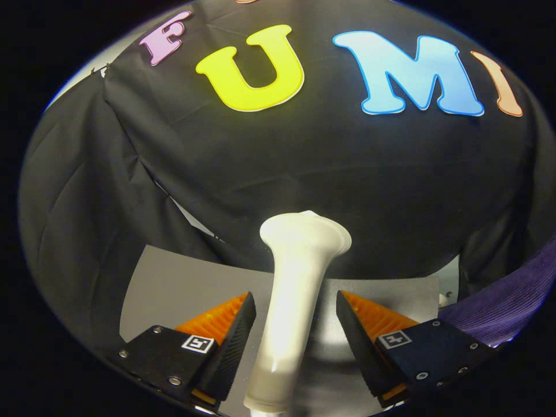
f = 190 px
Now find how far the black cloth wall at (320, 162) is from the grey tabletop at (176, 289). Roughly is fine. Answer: about 19 in
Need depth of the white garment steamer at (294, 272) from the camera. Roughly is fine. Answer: about 6 in
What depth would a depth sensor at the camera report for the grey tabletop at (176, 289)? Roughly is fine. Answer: about 10 in
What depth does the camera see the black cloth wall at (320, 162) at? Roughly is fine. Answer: about 20 in
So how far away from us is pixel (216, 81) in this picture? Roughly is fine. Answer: about 16 in
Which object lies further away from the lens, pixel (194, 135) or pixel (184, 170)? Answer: pixel (184, 170)
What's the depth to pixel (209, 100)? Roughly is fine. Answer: about 18 in
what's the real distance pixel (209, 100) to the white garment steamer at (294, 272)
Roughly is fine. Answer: about 23 in
